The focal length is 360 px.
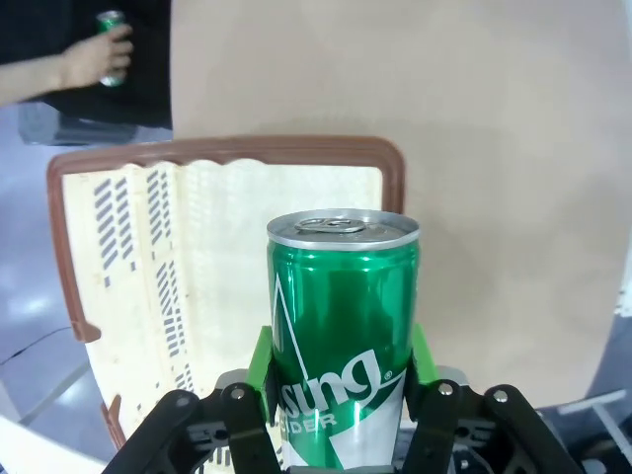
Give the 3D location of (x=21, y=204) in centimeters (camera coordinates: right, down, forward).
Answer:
(-145.0, -18.9, 133.7)

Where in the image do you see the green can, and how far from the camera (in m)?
(343, 327), 0.104 m

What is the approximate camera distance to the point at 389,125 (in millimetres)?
362

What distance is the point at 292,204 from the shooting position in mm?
397

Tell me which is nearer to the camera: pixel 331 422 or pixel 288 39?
pixel 331 422

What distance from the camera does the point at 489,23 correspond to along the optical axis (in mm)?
311

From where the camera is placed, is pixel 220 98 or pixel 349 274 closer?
pixel 349 274

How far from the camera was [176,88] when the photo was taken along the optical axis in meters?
0.380

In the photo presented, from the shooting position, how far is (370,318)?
4.10 inches

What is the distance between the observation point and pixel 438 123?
1.160 ft

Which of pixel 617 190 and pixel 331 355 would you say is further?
pixel 617 190

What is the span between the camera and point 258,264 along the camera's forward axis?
1.388ft

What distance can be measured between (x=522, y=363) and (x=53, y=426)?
7.266 ft

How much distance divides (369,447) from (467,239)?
317 mm

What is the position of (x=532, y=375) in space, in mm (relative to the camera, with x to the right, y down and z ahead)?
(307, 187, 417)

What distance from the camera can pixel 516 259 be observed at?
379 mm

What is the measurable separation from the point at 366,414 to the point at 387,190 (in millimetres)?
112

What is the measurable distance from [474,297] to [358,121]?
0.803 ft
